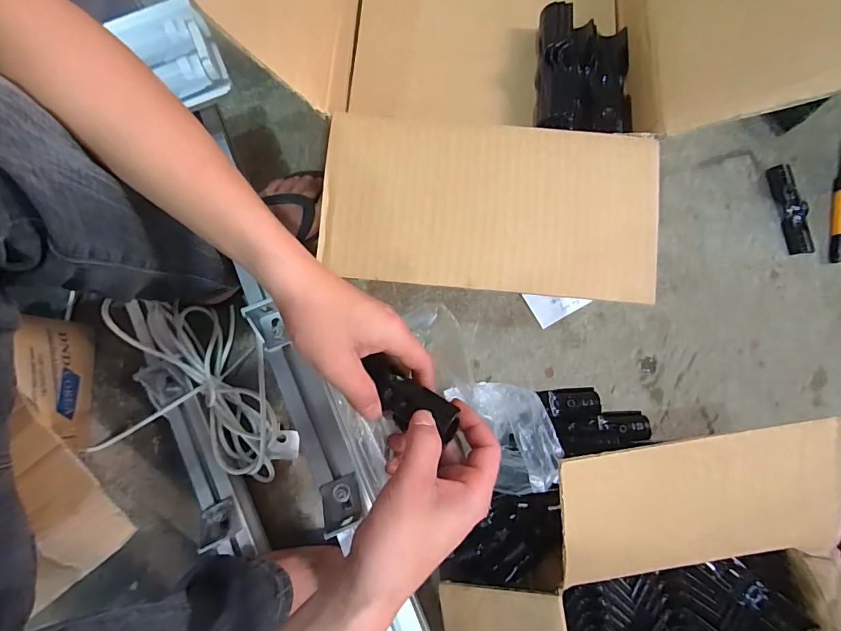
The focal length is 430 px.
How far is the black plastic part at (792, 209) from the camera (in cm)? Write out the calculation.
Edge pixels: (778, 164), (805, 254)
Physical size ≈ 13.3 cm
Size in the image = sqrt((805 - 778)^2 + (254 - 164)^2) = 94 px
Depth = focal length * physical size / size in the image = 430 * 13.3 / 94 = 60.8 cm
